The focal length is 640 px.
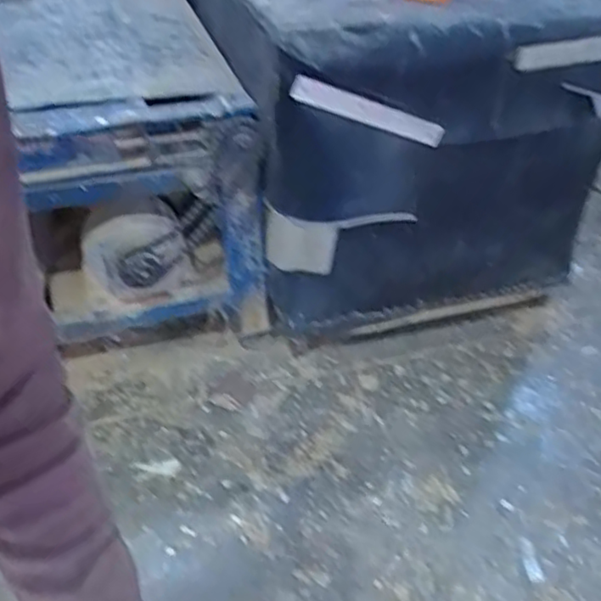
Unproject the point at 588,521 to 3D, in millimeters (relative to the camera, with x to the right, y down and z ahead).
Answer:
(590, 452, 1302)

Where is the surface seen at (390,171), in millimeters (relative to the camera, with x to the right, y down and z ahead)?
(184, -263, 1289)

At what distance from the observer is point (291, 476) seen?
1389 millimetres

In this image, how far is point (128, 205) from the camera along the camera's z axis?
4.452ft

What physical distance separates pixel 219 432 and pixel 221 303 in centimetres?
33.2

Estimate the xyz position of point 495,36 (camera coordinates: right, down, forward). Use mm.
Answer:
(392, -532, 1268)

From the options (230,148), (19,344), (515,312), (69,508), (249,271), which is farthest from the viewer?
(515,312)

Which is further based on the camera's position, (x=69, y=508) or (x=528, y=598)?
(x=528, y=598)

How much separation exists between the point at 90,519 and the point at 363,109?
1015 millimetres

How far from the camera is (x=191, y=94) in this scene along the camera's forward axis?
136.1 cm

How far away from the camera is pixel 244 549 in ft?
4.15

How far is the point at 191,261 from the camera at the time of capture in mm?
1616

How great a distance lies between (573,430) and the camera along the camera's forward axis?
1486 millimetres

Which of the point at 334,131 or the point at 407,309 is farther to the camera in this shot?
the point at 407,309

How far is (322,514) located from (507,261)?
28.89 inches

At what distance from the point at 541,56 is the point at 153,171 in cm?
83.8

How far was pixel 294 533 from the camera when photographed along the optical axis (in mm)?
1280

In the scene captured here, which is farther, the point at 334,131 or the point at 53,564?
the point at 334,131

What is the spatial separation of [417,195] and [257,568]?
82.8 cm

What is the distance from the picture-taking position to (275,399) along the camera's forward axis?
1558 mm

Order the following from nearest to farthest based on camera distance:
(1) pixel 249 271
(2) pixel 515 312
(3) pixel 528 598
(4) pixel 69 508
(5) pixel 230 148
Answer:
(4) pixel 69 508
(3) pixel 528 598
(5) pixel 230 148
(1) pixel 249 271
(2) pixel 515 312

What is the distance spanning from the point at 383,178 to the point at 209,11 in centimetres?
82.7

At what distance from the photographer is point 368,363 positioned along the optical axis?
1616mm
